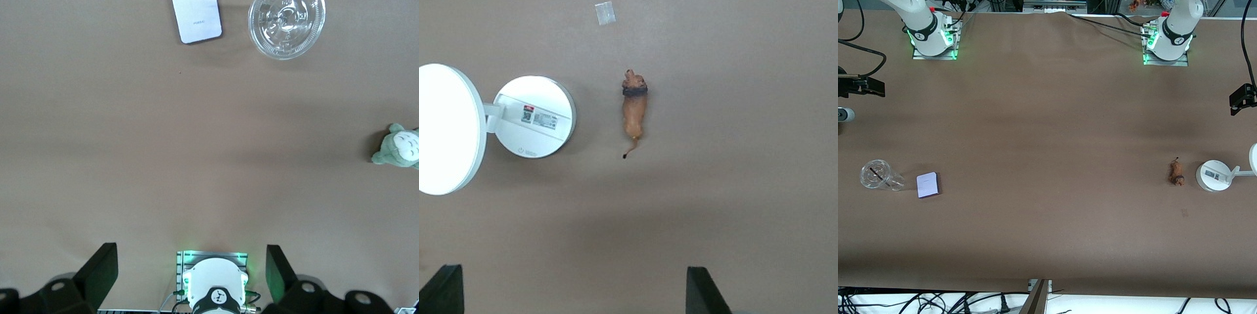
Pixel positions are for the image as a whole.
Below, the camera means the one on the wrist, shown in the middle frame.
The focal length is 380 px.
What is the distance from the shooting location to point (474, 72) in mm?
548

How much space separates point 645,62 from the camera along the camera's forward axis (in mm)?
543

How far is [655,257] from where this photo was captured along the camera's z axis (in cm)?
59.6

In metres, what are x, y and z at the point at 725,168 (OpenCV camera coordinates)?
(0.140, 0.016, 0.570)

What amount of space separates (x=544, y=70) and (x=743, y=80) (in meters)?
0.287

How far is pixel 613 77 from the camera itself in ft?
1.797

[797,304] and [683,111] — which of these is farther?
[797,304]

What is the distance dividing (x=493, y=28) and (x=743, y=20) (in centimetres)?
36.0

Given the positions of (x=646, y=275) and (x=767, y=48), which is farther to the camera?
(x=646, y=275)

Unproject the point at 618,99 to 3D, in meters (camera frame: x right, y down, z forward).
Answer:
(-0.016, -0.085, 0.553)

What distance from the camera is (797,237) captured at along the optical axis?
58.7 cm

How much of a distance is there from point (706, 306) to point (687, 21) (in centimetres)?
47.5

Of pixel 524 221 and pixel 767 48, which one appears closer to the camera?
pixel 767 48

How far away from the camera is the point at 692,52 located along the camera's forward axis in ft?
1.771

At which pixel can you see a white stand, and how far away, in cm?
[537, 117], 53.3 cm

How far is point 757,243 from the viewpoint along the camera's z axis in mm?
589

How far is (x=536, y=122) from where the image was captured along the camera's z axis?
1.753 feet

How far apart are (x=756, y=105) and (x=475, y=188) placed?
440 millimetres
